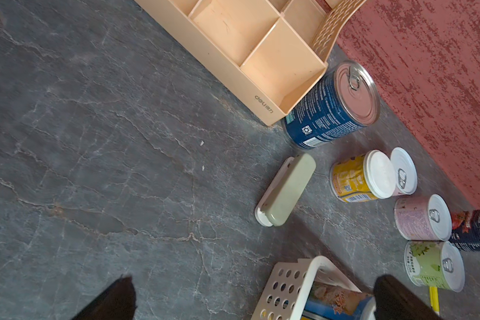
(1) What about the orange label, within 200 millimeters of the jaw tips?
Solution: No
